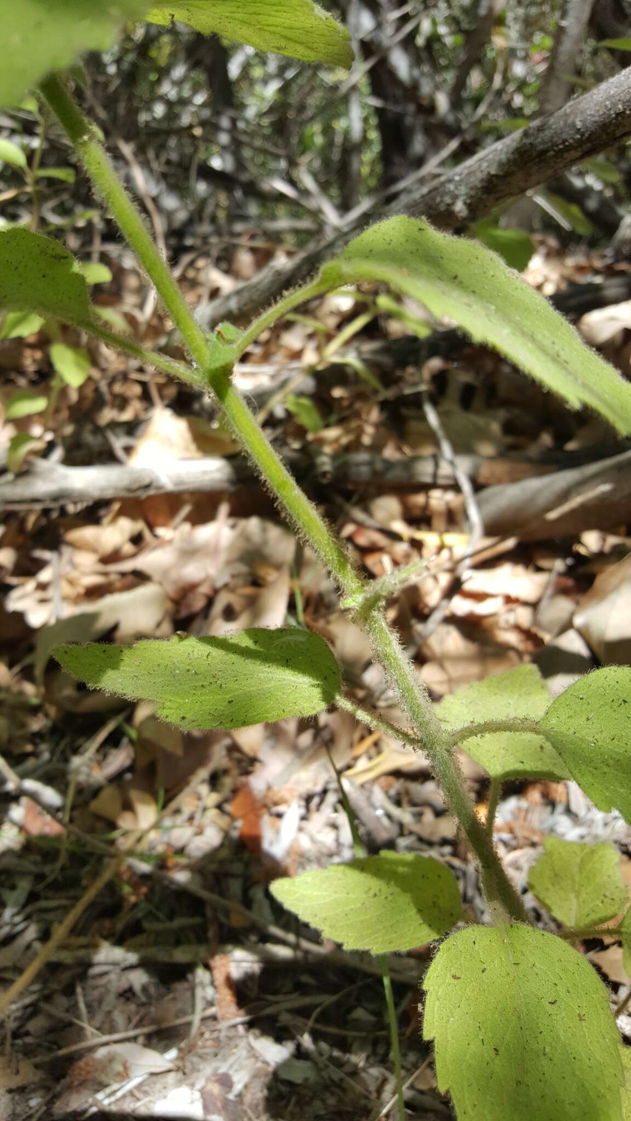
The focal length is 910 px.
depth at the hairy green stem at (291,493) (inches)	6.0
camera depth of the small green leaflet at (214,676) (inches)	6.0
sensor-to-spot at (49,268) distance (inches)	5.6
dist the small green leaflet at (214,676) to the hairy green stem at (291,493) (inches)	1.3
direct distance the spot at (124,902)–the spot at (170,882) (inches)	0.5
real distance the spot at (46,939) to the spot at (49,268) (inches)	6.1
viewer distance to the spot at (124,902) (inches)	8.7
